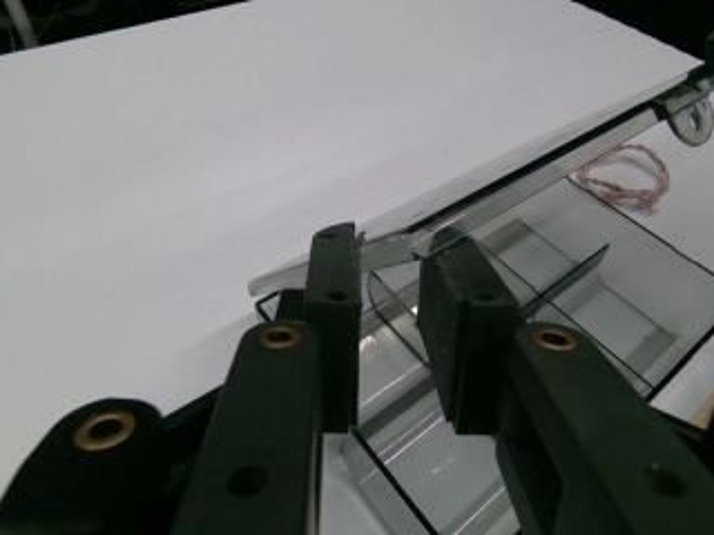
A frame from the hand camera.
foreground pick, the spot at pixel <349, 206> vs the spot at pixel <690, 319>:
The spot at pixel <690, 319>
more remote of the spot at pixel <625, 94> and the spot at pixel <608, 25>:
The spot at pixel <608, 25>
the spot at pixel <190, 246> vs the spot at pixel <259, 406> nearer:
The spot at pixel <259, 406>
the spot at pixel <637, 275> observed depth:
25.4 cm
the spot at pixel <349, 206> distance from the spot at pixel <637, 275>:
16.6 cm
